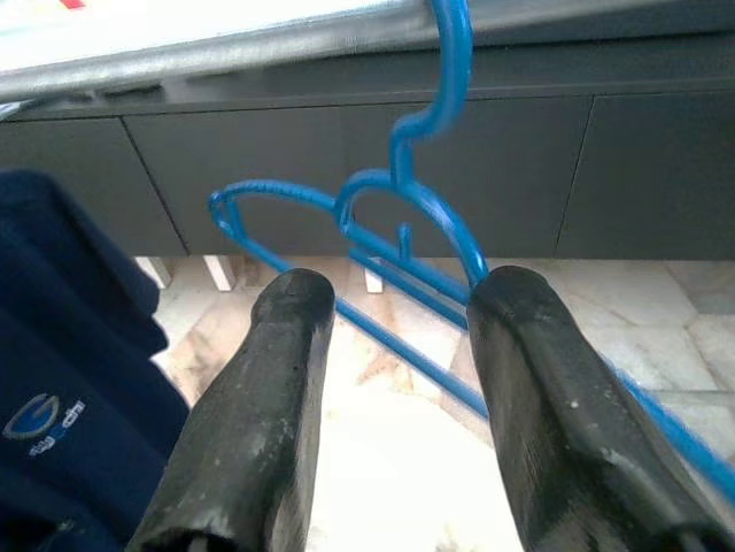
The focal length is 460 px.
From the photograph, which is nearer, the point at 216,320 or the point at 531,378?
the point at 531,378

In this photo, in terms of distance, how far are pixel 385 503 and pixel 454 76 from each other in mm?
788

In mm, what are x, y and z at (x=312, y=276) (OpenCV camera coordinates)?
(-12, -1, 100)

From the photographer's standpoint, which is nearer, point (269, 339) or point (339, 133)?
point (269, 339)

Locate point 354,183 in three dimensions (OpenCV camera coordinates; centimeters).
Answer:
(-0.5, -3.5, 16.7)

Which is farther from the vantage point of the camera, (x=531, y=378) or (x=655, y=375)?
(x=655, y=375)

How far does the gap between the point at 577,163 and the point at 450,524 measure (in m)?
0.591

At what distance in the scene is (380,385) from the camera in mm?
920

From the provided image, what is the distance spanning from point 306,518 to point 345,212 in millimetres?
125

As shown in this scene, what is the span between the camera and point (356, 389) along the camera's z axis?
92.0 centimetres

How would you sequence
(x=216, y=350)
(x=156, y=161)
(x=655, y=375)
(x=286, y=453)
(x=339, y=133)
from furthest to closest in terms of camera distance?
(x=216, y=350) → (x=655, y=375) → (x=156, y=161) → (x=339, y=133) → (x=286, y=453)

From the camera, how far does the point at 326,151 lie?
0.703 m

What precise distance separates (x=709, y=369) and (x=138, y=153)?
1.105 meters

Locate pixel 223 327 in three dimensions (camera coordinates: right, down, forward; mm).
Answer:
(-329, 103, 1044)

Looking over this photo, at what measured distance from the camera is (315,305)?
88 mm

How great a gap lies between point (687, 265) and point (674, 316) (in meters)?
0.164

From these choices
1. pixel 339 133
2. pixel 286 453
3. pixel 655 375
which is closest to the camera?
pixel 286 453

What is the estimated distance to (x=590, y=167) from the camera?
26.42 inches

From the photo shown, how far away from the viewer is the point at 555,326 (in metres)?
0.074

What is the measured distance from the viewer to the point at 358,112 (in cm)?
64.6

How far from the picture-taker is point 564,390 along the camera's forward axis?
63 mm

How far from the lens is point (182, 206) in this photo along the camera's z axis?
0.842 metres

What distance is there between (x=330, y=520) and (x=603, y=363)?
2.619ft
